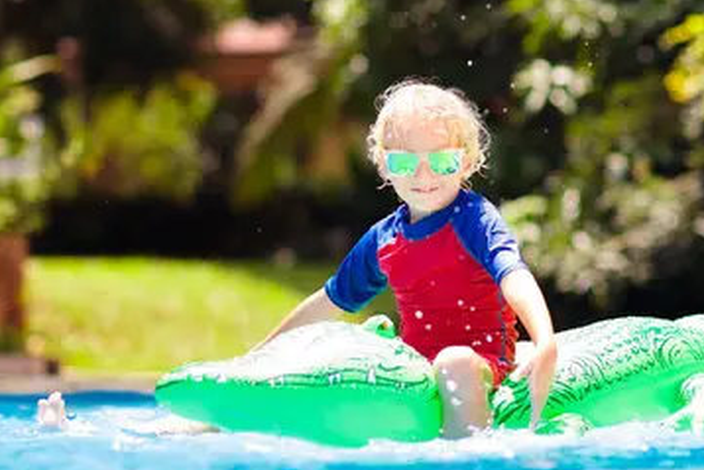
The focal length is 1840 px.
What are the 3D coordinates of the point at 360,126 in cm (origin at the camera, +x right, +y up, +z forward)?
(13, 164, 2800)

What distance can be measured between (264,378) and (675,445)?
56.8 inches

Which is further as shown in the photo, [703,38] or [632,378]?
[703,38]

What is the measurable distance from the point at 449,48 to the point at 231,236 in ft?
36.5

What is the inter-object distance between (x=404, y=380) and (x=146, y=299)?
10.8 metres

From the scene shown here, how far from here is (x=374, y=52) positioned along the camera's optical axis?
631 inches

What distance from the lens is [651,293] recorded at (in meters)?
14.0

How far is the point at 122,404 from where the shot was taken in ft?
30.5

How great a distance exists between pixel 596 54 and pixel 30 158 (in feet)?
30.2

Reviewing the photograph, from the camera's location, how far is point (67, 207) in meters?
25.7

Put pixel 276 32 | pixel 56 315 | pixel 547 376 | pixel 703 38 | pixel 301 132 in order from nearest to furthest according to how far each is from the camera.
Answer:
pixel 547 376 → pixel 703 38 → pixel 56 315 → pixel 301 132 → pixel 276 32

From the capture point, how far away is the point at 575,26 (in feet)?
45.8

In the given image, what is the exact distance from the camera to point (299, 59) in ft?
71.4

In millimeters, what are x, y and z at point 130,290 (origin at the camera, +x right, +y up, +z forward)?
(-2088, -520, 17478)

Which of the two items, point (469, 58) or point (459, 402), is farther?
point (469, 58)

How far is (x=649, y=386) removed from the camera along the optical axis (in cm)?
706

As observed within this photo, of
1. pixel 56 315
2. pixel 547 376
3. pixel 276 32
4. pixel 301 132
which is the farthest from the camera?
pixel 276 32

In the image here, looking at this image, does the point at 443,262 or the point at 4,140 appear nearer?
the point at 443,262

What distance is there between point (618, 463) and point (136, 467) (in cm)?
159

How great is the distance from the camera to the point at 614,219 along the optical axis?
13644 millimetres

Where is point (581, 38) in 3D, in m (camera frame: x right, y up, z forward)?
(1.78, 1.53, 14.25)

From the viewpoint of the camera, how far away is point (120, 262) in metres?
21.8

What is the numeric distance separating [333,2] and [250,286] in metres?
3.74
